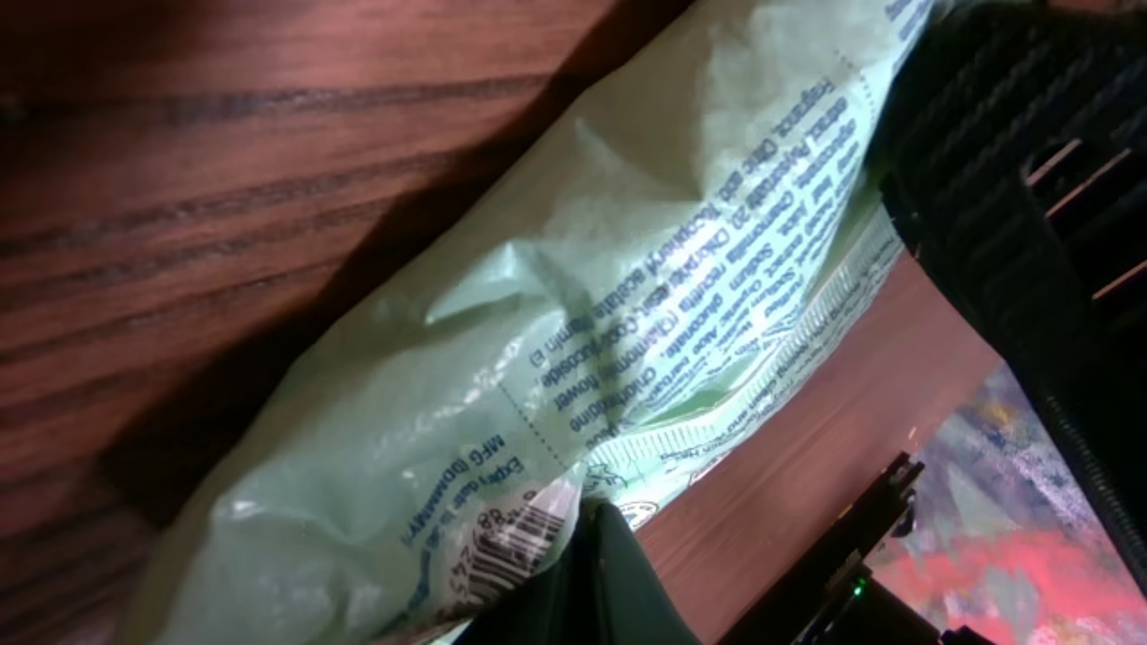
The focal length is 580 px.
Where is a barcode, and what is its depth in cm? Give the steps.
Position in the image: (511, 547)
Edge pixels: (468, 576), (563, 521)
Span in pixels = sqrt((563 - 468)^2 + (576 - 521)^2) = 110 px
True span: about 1.2 cm
Depth = focal length * true span / span in pixels = 580 * 1.2 / 110 = 6.3 cm
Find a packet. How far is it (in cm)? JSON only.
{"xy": [579, 350], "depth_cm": 6.2}
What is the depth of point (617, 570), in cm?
6.9
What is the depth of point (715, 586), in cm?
26.1
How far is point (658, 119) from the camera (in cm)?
5.9
